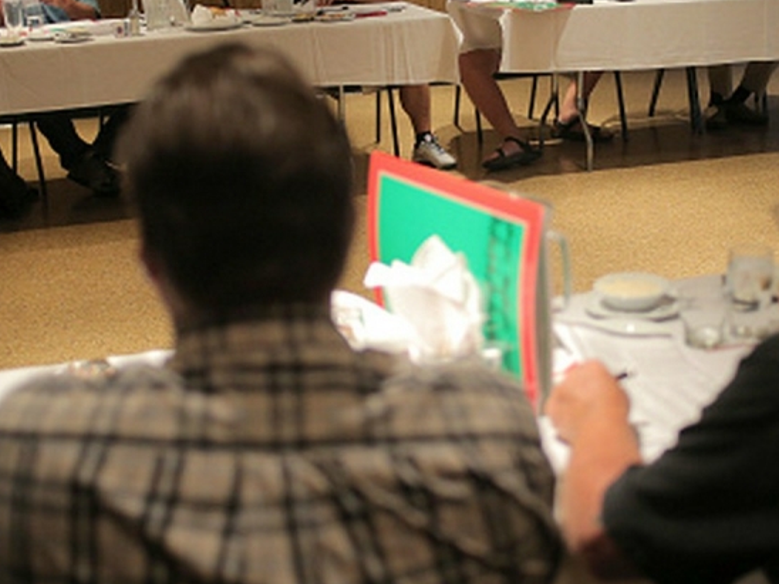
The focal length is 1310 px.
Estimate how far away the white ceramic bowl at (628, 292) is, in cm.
214.5
